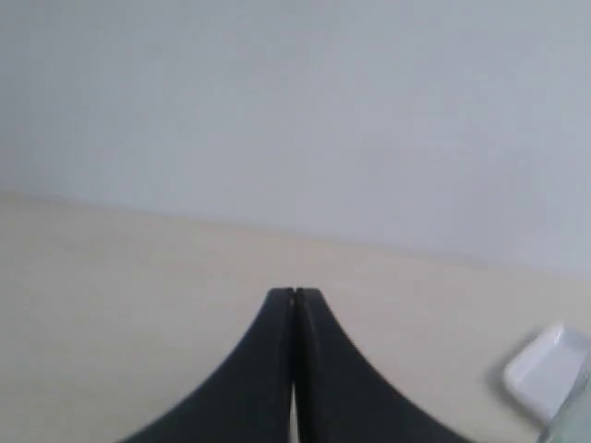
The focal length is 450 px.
**For this image, is point (404, 305) less than 200 millimeters away from the camera? Yes or no?**
no

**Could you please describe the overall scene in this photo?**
The blurry view shows a mostly bare, beige surface with a plain, pale grey-blue background behind it. A dark, pointed shape with a line down its middle, likely the gripper, rises from the bottom edge. At the lower right there is a shallow white item that looks like a tray or dish, with a pale greenish-grey object partly in view beside it.

**From the camera, how far is the tray at (545, 370) (mm)? Use a full sentence.**
From the viewpoint of this photo, the tray at (545, 370) is 462 millimeters away.

**What depth does the camera see point (454, 364) at (mm)? Use a full sentence.**
Point (454, 364) sits 451 millimeters from the camera.

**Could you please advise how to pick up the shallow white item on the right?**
Grip it gently by its rim.

